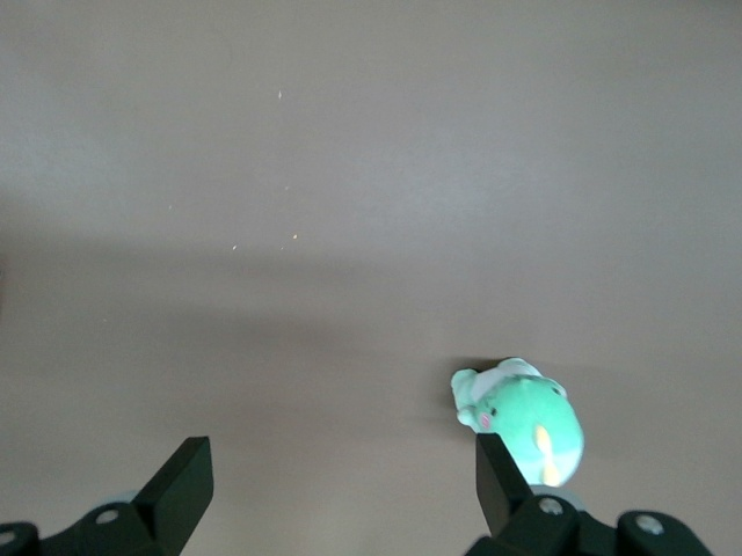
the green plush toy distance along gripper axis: 283 mm
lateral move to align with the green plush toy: right by 148 mm
